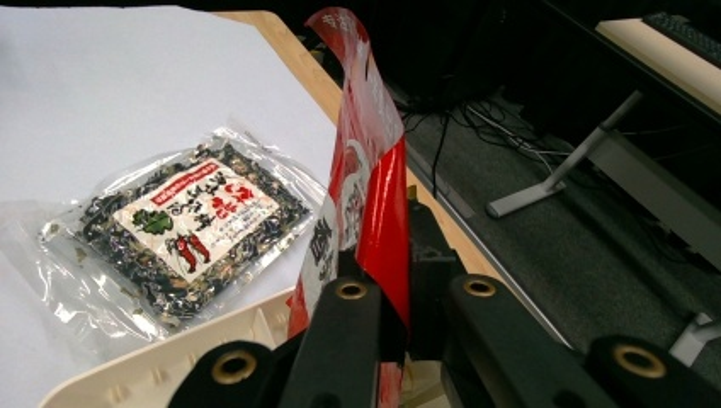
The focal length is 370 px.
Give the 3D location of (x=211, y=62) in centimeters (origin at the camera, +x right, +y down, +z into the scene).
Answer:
(-21.8, -20.9, 54.2)

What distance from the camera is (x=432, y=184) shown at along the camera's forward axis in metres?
1.53

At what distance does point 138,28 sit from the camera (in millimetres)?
543

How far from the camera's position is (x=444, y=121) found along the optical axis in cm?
182.5

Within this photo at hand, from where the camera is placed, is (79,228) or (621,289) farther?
(621,289)

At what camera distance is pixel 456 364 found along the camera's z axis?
0.07m

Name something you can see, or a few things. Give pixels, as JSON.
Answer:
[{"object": "packet", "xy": [368, 182]}]

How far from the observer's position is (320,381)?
0.05 m

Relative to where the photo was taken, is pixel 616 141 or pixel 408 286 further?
pixel 616 141

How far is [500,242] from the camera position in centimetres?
142.7

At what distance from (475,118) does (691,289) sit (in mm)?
1200

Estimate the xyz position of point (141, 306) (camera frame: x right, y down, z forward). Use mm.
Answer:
(-178, 84, 299)

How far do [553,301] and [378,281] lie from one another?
4.799ft

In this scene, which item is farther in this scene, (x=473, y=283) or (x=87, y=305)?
(x=87, y=305)

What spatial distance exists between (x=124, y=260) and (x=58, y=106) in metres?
0.23

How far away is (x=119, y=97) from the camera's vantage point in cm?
44.8

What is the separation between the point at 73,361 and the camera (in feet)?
0.90

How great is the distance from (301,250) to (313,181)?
91mm
